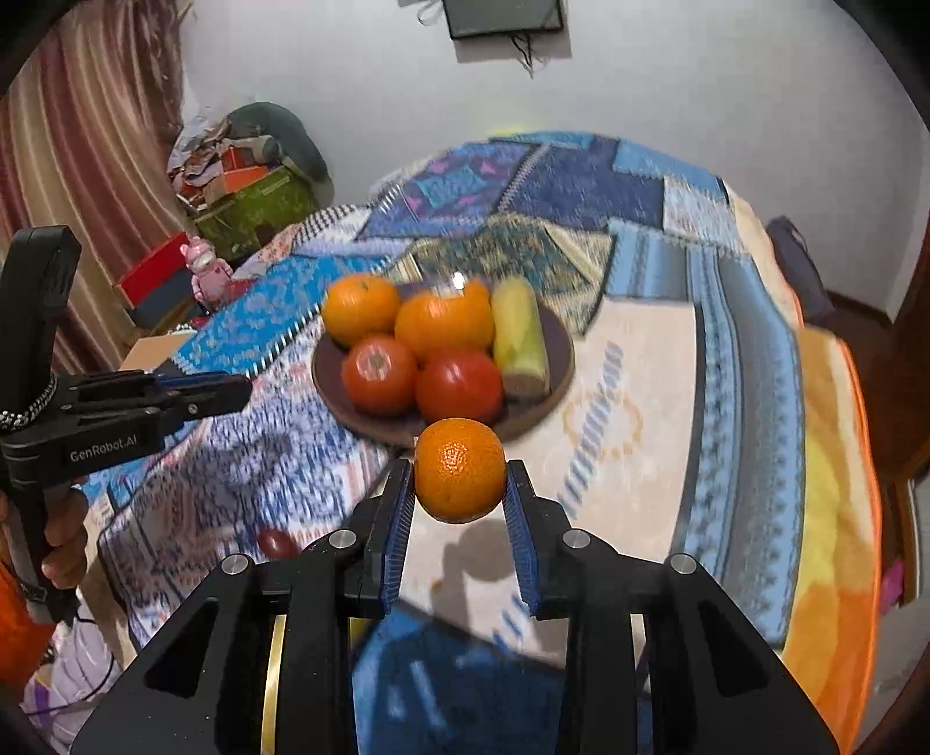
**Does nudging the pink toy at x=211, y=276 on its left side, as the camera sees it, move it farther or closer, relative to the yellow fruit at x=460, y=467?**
closer

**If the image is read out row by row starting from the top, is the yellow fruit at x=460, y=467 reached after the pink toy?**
yes

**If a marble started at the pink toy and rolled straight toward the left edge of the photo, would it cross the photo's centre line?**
no

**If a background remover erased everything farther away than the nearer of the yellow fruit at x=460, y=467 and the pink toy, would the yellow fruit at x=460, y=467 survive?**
yes

